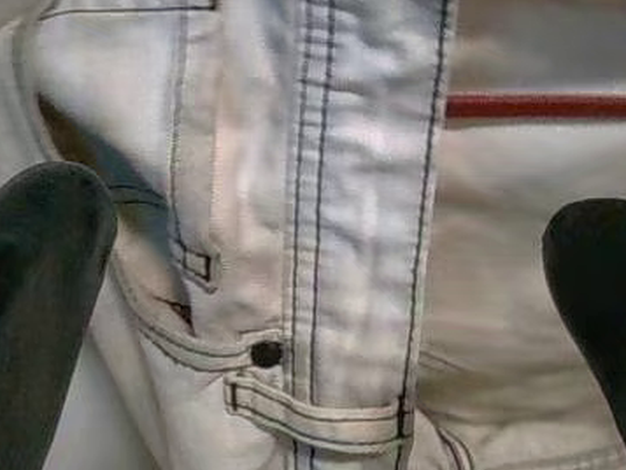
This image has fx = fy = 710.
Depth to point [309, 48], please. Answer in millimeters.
It's roughly 150 mm from the lens.

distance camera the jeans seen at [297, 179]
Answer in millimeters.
Looks like 161 mm.

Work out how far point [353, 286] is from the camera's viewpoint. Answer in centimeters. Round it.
It's 17 cm away.

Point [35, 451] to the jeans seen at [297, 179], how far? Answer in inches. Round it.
Somewhere around 4 in.

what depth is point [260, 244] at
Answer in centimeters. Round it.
Its depth is about 17 cm.

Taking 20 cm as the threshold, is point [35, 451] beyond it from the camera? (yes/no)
No

